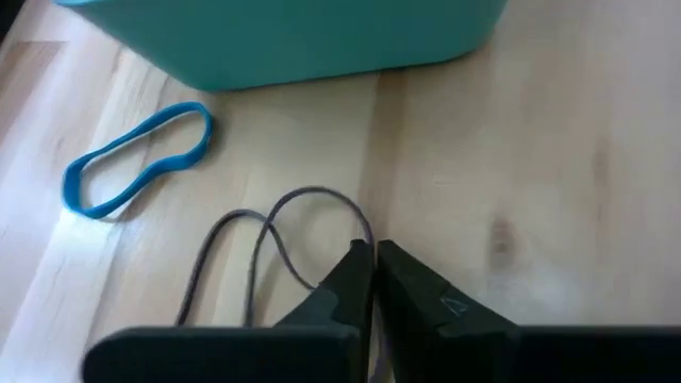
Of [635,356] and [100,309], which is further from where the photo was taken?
[100,309]

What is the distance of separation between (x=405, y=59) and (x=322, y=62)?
30 mm

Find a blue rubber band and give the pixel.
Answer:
(133, 160)

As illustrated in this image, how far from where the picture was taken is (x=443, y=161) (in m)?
0.12

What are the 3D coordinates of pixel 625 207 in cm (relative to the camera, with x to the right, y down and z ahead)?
(8.3, 0.4, 10.1)

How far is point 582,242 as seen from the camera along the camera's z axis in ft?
0.33

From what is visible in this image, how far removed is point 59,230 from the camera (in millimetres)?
147

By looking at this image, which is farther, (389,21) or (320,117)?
(320,117)

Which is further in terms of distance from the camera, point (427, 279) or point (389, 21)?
point (389, 21)

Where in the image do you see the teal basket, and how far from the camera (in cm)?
[309, 37], 10.9 cm

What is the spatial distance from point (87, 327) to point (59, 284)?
0.081ft

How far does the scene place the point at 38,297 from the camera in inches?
5.43

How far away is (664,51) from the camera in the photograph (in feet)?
0.37

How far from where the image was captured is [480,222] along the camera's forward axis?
0.11m

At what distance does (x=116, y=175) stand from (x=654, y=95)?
204 mm

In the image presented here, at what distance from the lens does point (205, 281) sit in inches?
4.87

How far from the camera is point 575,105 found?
0.373 ft

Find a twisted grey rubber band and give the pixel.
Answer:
(267,225)

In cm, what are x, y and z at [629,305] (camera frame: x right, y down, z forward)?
(7.8, 3.0, 9.3)

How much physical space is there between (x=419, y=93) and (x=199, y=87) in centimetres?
8.8
